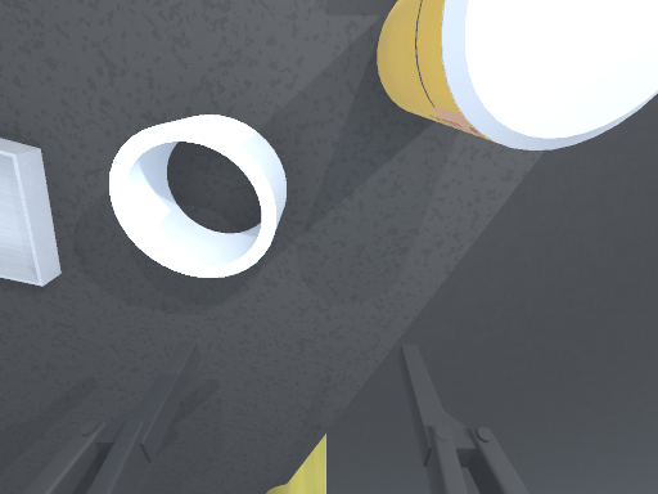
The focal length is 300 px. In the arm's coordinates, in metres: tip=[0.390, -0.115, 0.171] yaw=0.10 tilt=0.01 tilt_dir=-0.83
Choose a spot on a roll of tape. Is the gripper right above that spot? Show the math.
Roll of tape: pixel (163, 216)
Spot straight below the gripper: (310, 250)
Offset right in the picture ~ -0.098 m
Offset up in the picture ~ 0.038 m
Picture right, in the arm's axes = (cos(yaw), sin(yaw)) = (cos(0.10), sin(0.10)) = (0.995, 0.100)
Picture up, in the arm's axes = (-sin(yaw), cos(yaw)) = (-0.100, 0.995)
Move = offset right * picture right + offset up * picture up = -0.098 * (0.995, 0.100) + 0.038 * (-0.100, 0.995) = (-0.101, 0.028) m
Target = tip + move = (0.390, -0.115) + (-0.101, 0.028) = (0.289, -0.087) m
Distance to move = sqrt((-0.101)**2 + 0.028**2) = 0.105 m
Lined up (within 0.02 m)? 0.105 >= 0.02, so no
